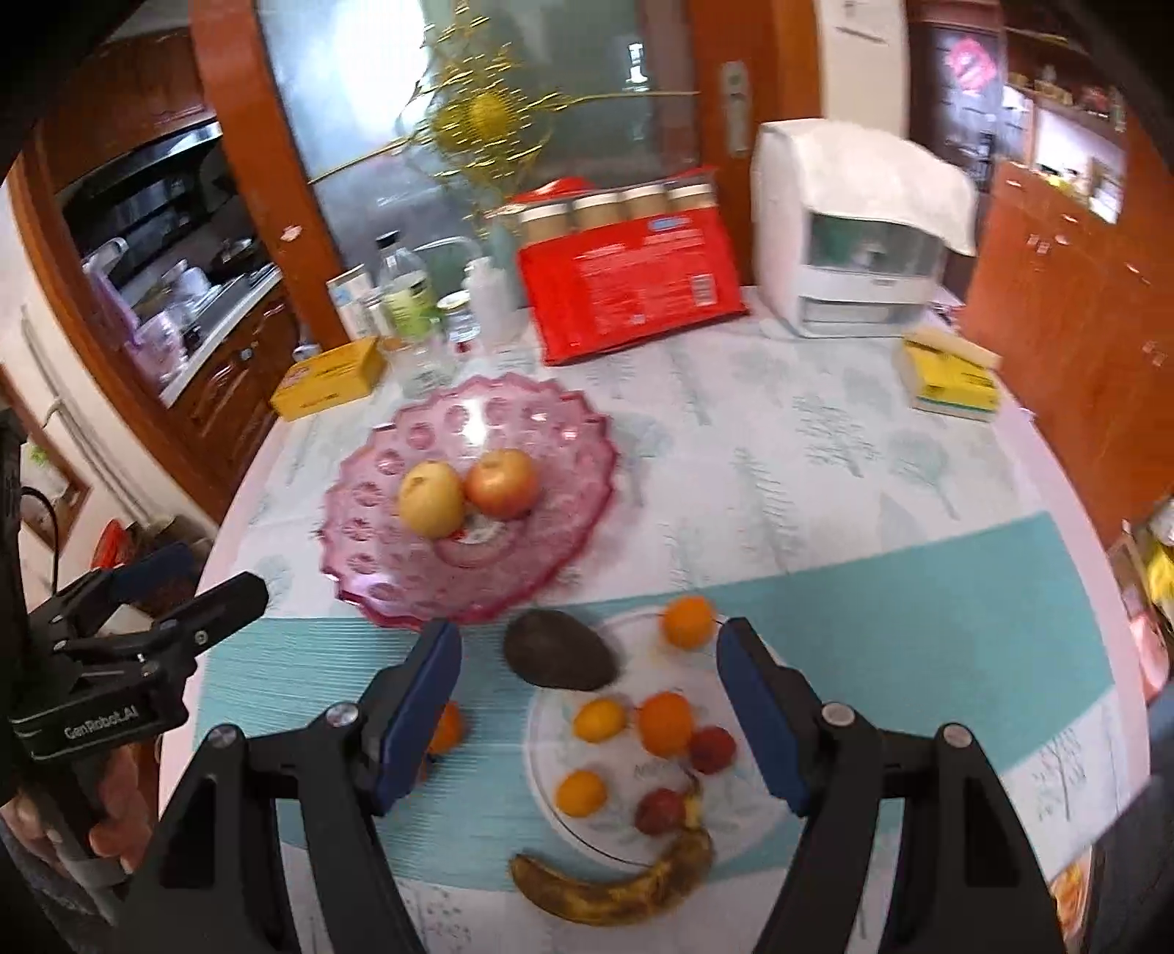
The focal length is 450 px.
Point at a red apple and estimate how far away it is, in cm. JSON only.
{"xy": [503, 488], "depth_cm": 37.3}
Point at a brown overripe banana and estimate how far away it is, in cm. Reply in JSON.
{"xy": [662, 886], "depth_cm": 19.6}
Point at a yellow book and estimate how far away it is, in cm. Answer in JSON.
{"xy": [943, 382], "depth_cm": 38.9}
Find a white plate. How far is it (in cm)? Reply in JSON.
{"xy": [739, 816], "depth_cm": 23.8}
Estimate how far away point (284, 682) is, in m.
0.336
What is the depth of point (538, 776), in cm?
27.6
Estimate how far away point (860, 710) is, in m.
0.263
